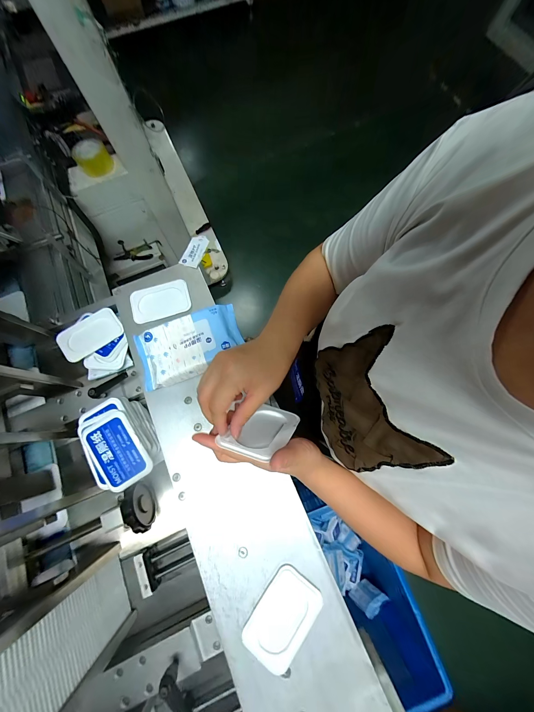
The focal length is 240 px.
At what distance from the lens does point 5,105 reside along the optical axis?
2.231 ft

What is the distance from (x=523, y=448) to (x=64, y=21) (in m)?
0.978

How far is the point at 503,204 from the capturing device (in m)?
0.162

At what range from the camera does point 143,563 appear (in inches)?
15.34

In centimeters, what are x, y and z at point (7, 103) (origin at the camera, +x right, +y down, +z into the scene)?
(-74.1, -71.9, 68.5)

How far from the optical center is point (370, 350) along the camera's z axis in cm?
23.9

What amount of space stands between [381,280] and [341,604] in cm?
44.0

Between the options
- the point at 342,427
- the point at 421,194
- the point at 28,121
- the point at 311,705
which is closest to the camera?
the point at 421,194

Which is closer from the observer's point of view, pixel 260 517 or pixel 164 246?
pixel 260 517

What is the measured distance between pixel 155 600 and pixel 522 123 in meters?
0.713

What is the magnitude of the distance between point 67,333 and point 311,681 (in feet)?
2.207

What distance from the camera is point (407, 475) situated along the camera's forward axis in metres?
0.217

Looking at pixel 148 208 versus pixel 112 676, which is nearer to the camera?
pixel 112 676

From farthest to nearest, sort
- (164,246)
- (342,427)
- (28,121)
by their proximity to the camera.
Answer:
(164,246) > (28,121) > (342,427)

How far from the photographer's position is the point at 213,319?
428mm

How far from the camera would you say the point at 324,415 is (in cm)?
30.6

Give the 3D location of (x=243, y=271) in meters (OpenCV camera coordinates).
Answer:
(-0.157, -0.559, 1.583)

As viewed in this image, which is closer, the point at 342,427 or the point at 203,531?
the point at 342,427

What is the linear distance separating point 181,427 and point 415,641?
1.137 meters

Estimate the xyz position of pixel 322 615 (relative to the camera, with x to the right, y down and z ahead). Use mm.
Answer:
(79, 367, 340)

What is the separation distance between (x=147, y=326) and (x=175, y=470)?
0.875 feet

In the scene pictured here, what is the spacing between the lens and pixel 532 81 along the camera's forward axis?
657 millimetres

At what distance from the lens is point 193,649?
0.336m
